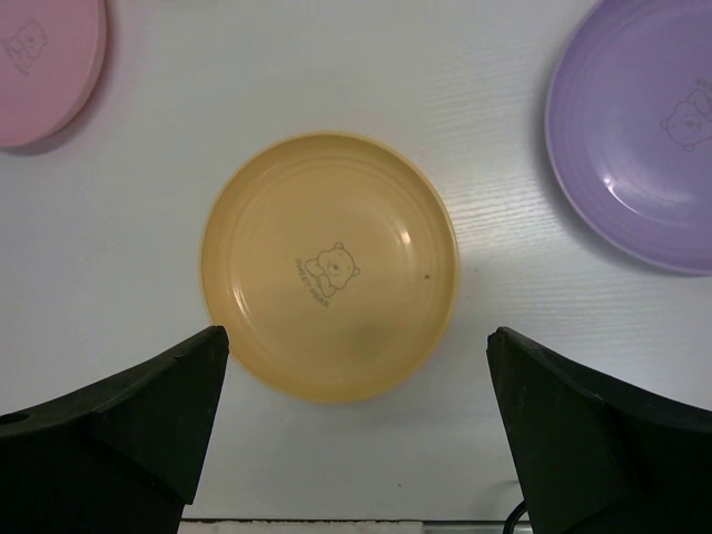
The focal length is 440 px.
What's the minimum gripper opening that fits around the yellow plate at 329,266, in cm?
I'd say 19.5 centimeters.
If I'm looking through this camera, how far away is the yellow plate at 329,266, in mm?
About 338 millimeters.
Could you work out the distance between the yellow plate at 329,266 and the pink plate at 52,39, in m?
~0.326 meters
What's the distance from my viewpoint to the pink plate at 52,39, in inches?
Maybe 15.2 inches.
